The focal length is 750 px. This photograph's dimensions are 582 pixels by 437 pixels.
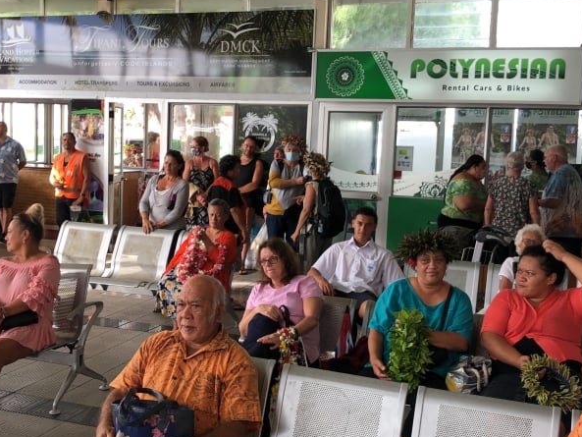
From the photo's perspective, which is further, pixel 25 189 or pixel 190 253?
pixel 25 189

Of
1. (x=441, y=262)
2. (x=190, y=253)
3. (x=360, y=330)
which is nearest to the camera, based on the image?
(x=441, y=262)

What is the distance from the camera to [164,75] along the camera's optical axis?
12136 millimetres

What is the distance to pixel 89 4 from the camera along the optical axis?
13.2 m

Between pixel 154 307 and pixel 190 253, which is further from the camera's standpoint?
pixel 154 307

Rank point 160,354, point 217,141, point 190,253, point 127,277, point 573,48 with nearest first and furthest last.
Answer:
1. point 160,354
2. point 190,253
3. point 127,277
4. point 573,48
5. point 217,141

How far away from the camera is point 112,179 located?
41.2 feet

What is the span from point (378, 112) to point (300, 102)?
1195 mm

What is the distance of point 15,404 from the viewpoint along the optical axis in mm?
5080

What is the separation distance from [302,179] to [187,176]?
146 centimetres

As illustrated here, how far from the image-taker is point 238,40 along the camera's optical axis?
38.5 feet

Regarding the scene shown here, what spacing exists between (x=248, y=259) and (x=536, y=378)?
8.02 metres

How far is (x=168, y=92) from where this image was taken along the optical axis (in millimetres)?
12182

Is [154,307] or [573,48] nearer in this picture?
[154,307]

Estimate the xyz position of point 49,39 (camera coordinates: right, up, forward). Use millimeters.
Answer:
(-4176, 3089, 12761)

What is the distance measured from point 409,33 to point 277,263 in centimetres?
743

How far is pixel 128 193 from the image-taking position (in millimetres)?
12563

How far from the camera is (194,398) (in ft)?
10.0

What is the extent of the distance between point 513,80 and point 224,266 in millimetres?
6028

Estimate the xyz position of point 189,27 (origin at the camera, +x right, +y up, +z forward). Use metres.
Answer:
(-1.63, 3.08, 12.01)

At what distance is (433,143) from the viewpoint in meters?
11.1

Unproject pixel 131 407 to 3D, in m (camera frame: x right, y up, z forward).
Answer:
(-0.61, -0.72, 2.82)

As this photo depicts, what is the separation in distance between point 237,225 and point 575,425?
21.1 feet
